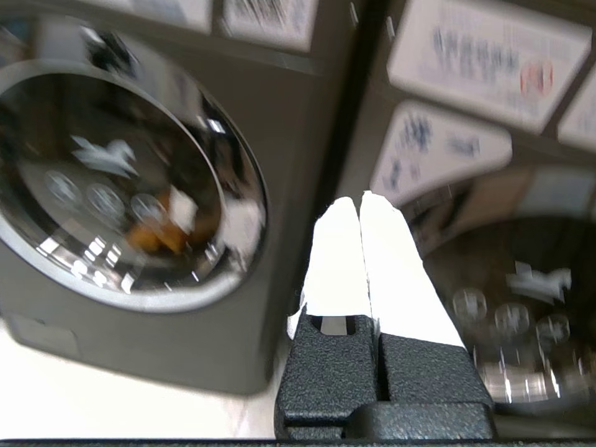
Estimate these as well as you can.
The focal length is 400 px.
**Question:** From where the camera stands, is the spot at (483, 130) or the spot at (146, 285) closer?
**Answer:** spot at (483, 130)

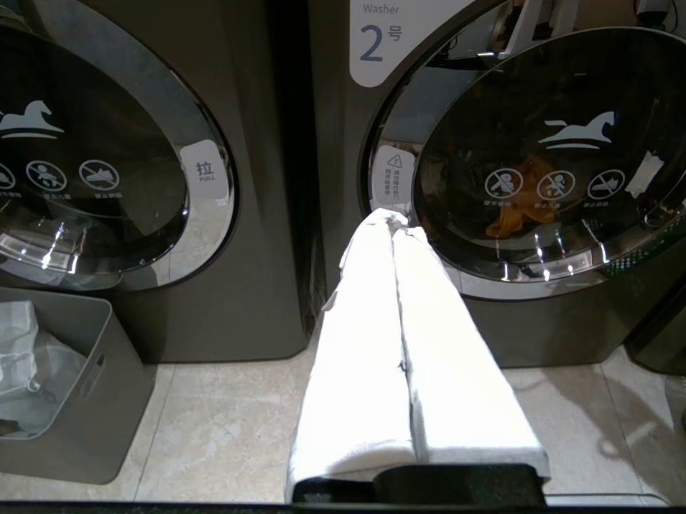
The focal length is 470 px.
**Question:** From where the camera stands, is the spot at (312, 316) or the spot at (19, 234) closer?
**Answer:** spot at (19, 234)

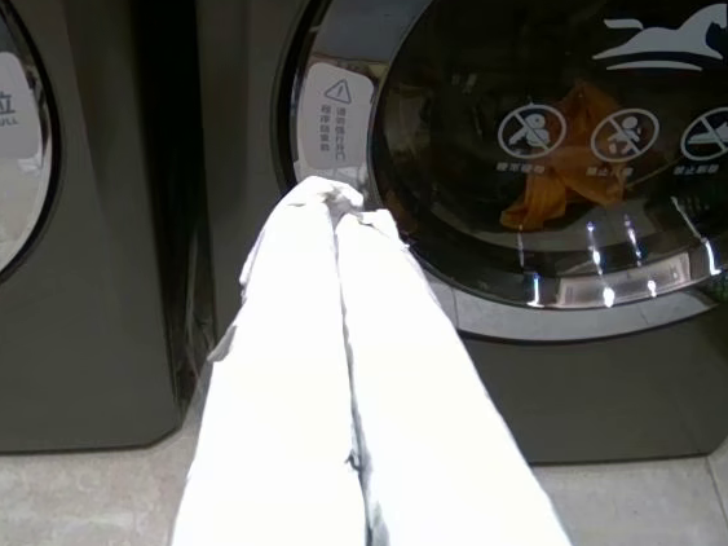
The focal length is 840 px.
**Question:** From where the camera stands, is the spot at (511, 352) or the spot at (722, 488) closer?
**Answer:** spot at (511, 352)

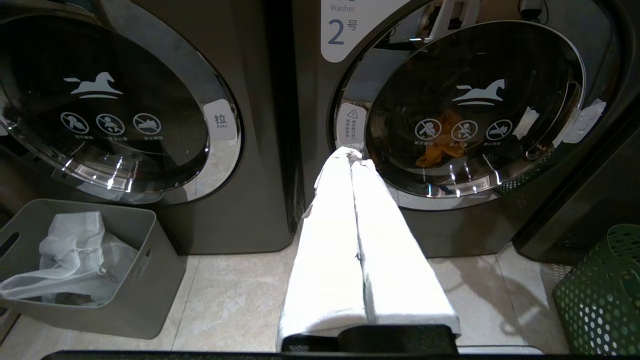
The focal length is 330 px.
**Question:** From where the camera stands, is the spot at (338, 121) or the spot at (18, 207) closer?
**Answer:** spot at (338, 121)

